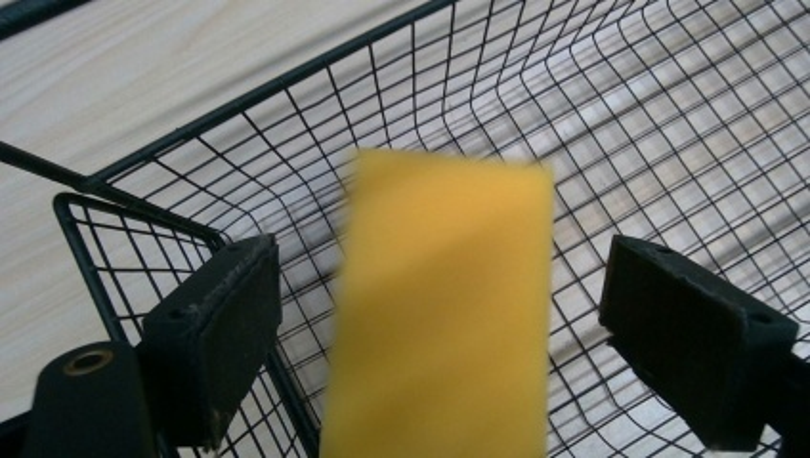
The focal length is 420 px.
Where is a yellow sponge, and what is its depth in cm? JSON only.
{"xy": [436, 386], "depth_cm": 13.0}
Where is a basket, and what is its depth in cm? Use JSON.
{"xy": [642, 92], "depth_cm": 18.3}
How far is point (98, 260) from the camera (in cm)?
17.9
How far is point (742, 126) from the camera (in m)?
0.179
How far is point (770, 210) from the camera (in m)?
0.173
